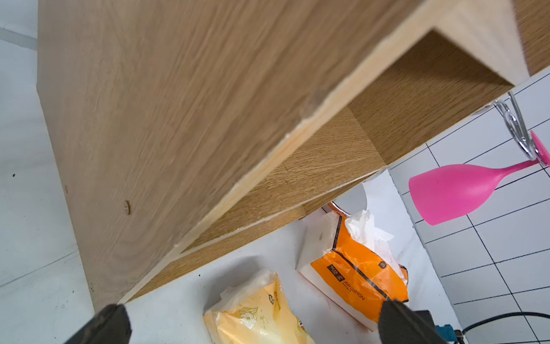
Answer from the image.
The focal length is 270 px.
What's the camera depth reading for the surface at (186, 11)?
8.3 centimetres

In this image, is the surface at (220, 124) over 4 centimetres away from the camera? (yes/no)
yes

distance camera the surface at (162, 342)
26.6 centimetres

Give me the depth of the surface at (159, 207).
11.6 centimetres

Please tell me whether the surface at (513, 199) or the surface at (315, 270) is farther from the camera.
the surface at (513, 199)

Please tell me the depth of the surface at (441, 264) as seen from the camera.
77.4 centimetres

